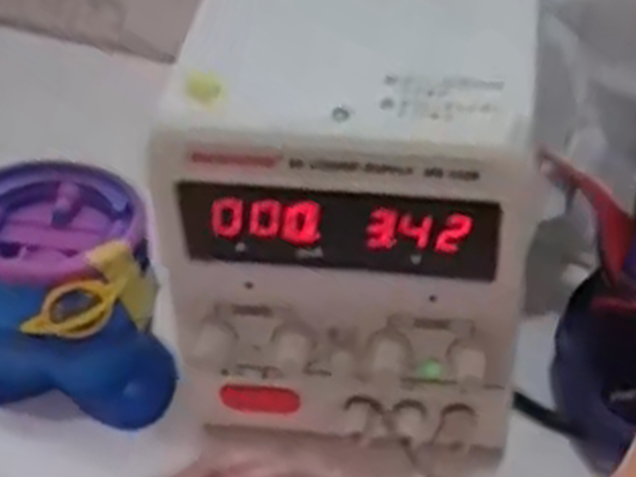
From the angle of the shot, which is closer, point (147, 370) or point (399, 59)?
point (399, 59)

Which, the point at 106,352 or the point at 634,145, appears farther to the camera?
the point at 634,145

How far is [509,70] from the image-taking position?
42.5cm

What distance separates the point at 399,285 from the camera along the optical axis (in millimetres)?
432

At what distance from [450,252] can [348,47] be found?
8.3cm

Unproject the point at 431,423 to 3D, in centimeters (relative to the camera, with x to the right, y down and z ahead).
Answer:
(4.4, 7.2, 47.0)

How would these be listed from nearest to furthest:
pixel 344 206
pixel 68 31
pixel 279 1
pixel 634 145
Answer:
pixel 344 206
pixel 279 1
pixel 634 145
pixel 68 31

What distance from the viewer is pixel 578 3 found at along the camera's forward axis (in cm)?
55.1

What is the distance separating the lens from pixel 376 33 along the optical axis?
17.68 inches

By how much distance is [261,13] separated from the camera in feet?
1.498

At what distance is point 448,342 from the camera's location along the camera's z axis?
0.445 m

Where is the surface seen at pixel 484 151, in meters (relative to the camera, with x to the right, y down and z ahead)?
(0.054, -0.028, 0.395)

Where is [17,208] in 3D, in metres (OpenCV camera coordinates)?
(-0.124, -0.012, 0.513)

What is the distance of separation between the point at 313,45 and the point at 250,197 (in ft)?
0.207

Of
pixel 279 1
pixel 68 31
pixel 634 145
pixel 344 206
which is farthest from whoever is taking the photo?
pixel 68 31

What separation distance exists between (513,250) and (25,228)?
209 millimetres

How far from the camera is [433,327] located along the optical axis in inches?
17.43

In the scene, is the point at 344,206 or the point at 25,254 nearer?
the point at 344,206

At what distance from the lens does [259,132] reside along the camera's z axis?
1.316 feet

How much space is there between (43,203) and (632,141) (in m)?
0.261

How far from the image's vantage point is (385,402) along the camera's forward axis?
1.556 ft

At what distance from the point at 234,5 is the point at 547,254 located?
0.202 meters

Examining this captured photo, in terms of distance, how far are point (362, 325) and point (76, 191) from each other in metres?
0.146
